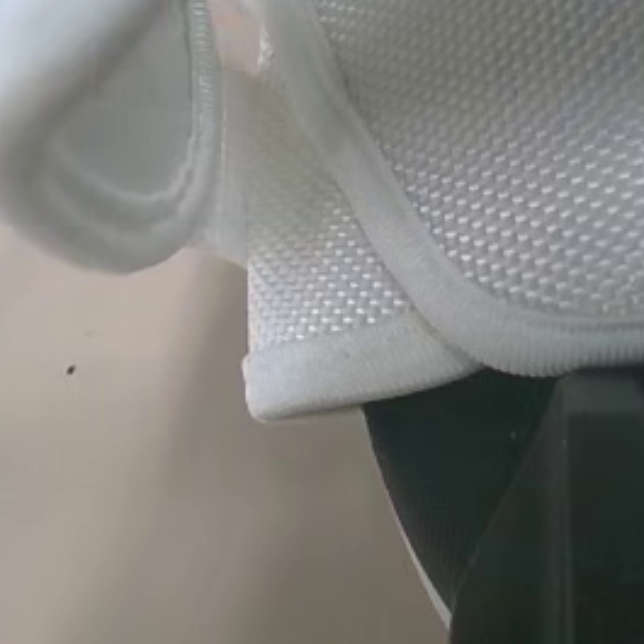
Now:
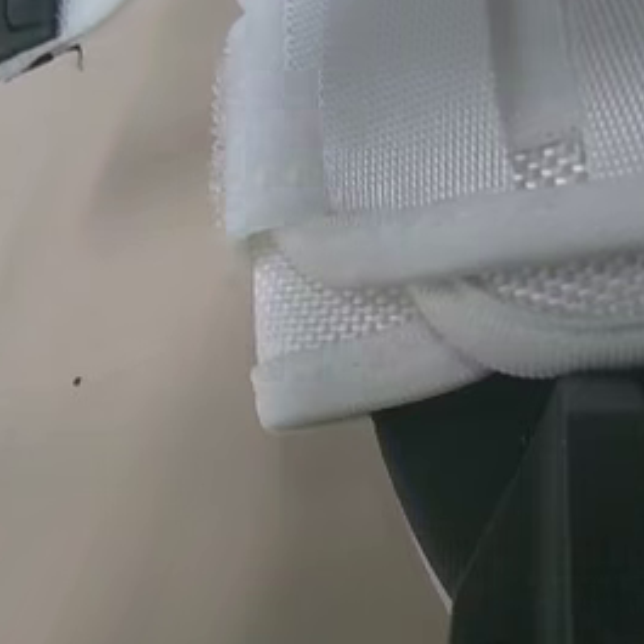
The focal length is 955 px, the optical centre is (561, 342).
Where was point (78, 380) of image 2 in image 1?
[72, 368]
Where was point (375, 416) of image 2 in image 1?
[366, 409]
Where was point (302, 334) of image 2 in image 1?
[300, 325]
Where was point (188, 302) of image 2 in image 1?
[184, 295]
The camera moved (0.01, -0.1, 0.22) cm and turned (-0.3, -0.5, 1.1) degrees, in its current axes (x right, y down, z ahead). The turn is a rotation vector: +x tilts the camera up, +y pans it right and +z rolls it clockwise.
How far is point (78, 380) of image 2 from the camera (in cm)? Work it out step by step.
Same point in image 1: (72, 368)
Lens distortion: small
Without the rotation = (72, 368) rotated by (0.3, 0.5, -1.1) degrees = (83, 372)
Shift in y = 372 − 380 = -8 px, too small to triangulate
Estimated depth ≈ 16.2 cm
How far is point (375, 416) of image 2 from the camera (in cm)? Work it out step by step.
Same point in image 1: (366, 409)
Lens distortion: small
Without the rotation = (366, 409) rotated by (0.3, 0.5, -1.1) degrees = (376, 408)
Shift in y = 408 − 416 = -8 px, too small to triangulate
Estimated depth ≈ 10.3 cm
